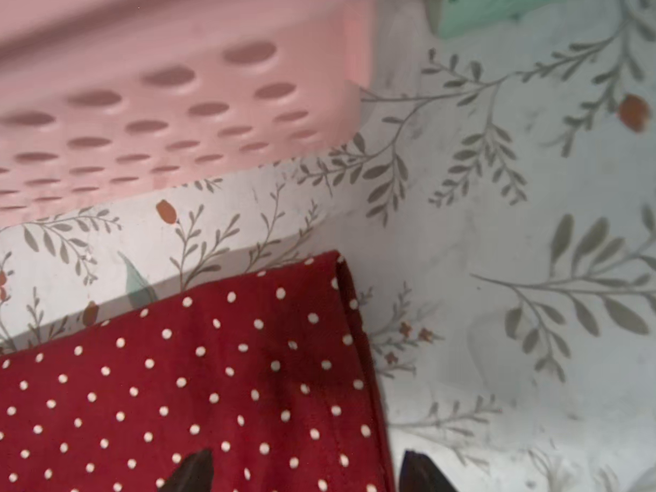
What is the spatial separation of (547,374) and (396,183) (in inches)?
2.96

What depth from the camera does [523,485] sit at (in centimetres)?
11.5

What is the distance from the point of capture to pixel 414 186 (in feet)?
0.416

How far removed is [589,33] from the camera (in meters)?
0.121

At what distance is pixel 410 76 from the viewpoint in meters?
0.129

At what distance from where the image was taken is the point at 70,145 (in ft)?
0.267

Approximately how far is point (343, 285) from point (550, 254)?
0.067 meters

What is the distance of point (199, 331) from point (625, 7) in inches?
6.64

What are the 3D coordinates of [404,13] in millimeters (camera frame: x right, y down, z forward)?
(26, -74, 130)

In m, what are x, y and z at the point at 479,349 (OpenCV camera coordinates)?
(0.050, 0.032, 0.120)

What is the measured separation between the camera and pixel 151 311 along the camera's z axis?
0.428 ft

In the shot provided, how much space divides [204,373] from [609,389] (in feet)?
0.435

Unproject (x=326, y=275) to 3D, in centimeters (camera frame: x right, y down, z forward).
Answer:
(-0.1, 0.9, 12.2)

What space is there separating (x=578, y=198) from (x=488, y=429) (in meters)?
0.075

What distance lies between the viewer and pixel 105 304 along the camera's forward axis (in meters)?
0.143

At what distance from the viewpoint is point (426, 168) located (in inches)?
4.98

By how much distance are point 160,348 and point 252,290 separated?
4.1 centimetres

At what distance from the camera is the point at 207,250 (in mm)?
137
